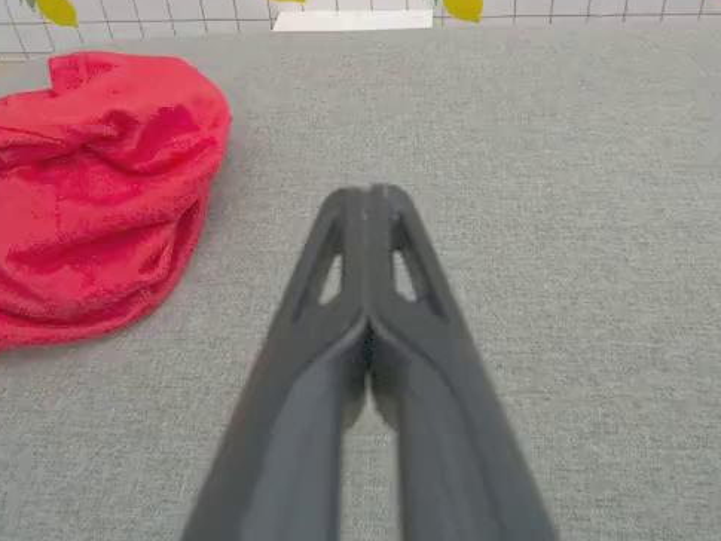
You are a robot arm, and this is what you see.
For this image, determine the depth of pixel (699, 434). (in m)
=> about 0.257 m
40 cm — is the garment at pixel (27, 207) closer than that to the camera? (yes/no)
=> yes
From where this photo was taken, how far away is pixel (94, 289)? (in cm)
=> about 28.9 cm
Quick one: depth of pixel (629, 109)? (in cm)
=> about 38.7 cm
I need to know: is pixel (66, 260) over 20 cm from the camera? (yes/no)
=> yes
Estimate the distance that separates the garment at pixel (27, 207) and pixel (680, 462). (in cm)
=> about 25.5 cm
